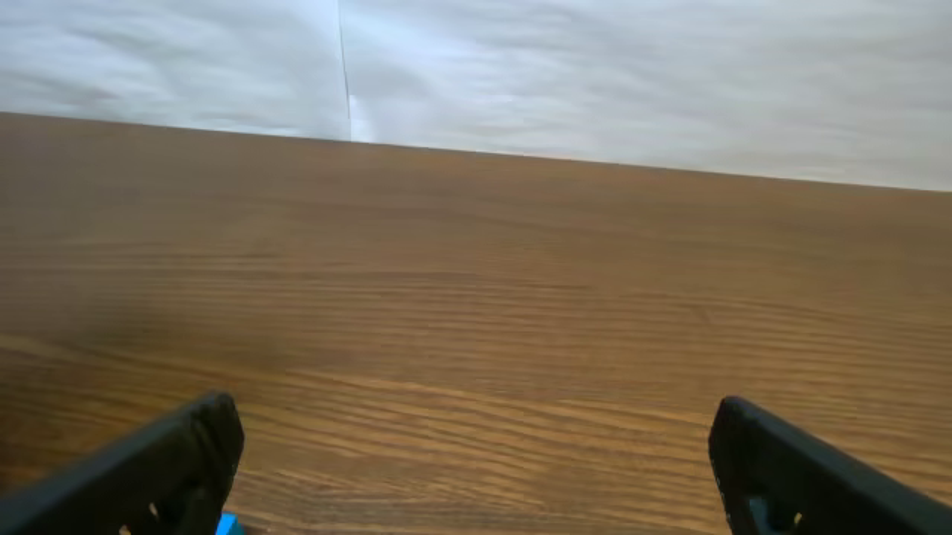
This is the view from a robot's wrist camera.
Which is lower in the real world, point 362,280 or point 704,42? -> point 362,280
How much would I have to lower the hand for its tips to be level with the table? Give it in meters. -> around 0.156 m
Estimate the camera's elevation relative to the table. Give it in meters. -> around 0.239 m
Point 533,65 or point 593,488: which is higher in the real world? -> point 533,65
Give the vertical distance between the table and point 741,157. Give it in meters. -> around 0.020 m
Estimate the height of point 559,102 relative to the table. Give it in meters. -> around 0.069 m
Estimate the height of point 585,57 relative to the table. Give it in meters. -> around 0.120 m
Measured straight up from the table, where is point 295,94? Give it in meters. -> around 0.055 m
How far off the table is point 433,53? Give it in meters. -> around 0.113 m
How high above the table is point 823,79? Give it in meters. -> around 0.114 m
